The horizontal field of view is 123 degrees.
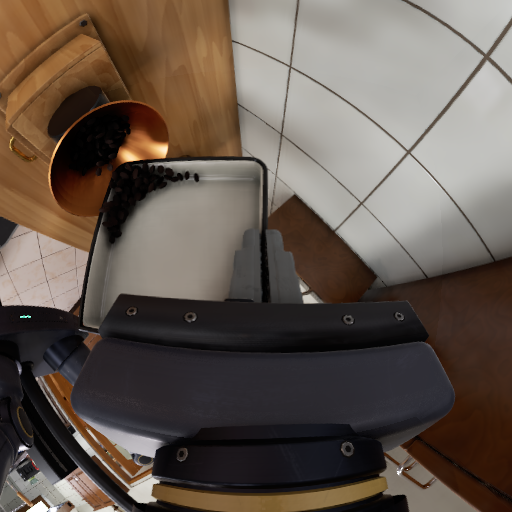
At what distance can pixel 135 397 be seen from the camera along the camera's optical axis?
44 mm

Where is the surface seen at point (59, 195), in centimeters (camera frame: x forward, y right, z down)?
(14.7, -16.5, -5.1)

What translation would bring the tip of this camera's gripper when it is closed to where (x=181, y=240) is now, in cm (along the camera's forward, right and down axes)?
(1.5, -6.2, -0.2)

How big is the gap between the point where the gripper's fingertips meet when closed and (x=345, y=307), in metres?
0.095

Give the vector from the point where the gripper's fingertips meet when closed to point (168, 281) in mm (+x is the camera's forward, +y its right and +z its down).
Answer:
(5, -69, 29)

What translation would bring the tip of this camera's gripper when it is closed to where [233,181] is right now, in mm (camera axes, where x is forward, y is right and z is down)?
(33, -23, -54)

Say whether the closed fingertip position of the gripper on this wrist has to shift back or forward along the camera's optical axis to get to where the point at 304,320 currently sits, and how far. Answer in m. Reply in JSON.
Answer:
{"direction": "back", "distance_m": 0.092}

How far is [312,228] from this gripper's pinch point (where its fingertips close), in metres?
0.545

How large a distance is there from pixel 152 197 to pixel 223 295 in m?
0.107

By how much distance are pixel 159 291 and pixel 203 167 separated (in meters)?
0.105

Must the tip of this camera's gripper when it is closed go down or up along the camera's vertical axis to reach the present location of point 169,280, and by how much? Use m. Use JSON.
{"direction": "down", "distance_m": 0.028}

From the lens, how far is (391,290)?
581 millimetres

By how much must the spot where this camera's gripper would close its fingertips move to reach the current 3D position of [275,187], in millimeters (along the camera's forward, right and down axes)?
(622, 63, -224)

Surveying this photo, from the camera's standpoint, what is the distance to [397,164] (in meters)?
0.324

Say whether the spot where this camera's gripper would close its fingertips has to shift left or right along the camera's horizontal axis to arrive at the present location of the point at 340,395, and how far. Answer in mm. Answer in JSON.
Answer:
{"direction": "right", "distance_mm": 16}

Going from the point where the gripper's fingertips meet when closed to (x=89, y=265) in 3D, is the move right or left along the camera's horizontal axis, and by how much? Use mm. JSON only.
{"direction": "left", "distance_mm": 127}

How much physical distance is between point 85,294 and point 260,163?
166 mm

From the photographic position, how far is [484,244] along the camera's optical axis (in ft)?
0.842

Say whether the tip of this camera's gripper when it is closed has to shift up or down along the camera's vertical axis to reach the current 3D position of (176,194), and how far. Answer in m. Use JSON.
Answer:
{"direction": "up", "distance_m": 0.043}

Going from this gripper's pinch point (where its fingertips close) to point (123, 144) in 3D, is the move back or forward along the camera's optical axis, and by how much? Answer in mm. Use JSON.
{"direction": "forward", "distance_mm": 38}
